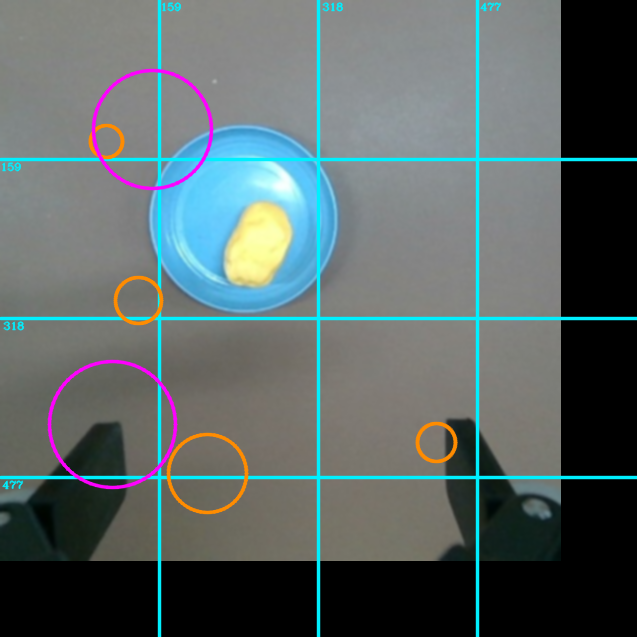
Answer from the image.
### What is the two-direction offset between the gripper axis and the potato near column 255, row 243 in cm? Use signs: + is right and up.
-5.3, 0.1

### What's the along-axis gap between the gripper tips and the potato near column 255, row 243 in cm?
39.6

